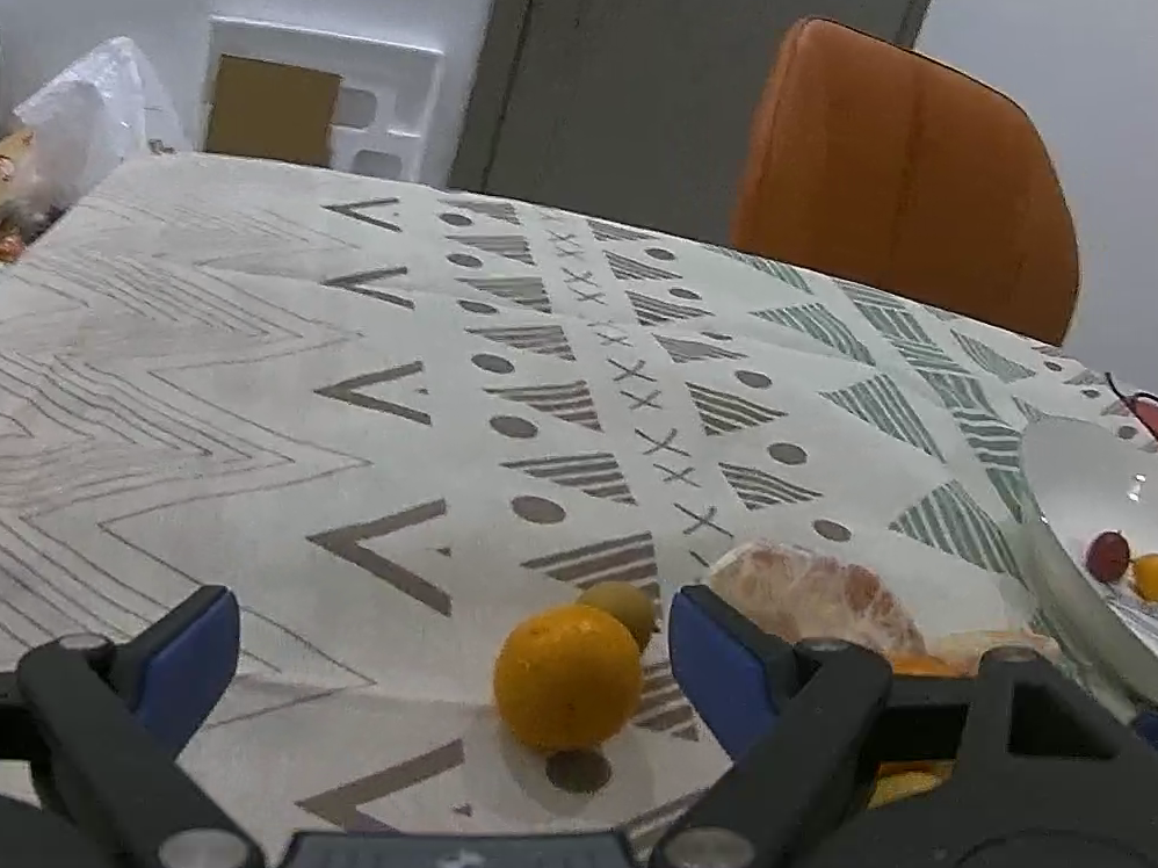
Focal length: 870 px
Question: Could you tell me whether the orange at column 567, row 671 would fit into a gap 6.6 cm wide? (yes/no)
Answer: Yes

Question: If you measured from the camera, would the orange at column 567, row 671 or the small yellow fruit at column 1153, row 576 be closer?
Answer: orange

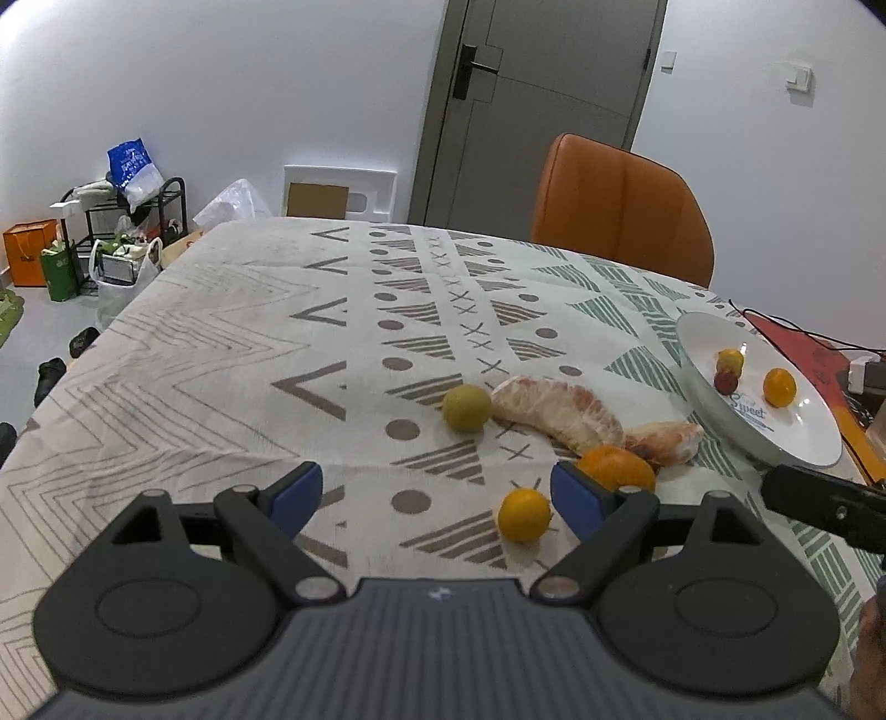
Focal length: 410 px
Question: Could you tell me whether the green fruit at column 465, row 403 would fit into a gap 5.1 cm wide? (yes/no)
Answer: Yes

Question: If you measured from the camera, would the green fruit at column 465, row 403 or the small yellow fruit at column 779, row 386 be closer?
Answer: green fruit

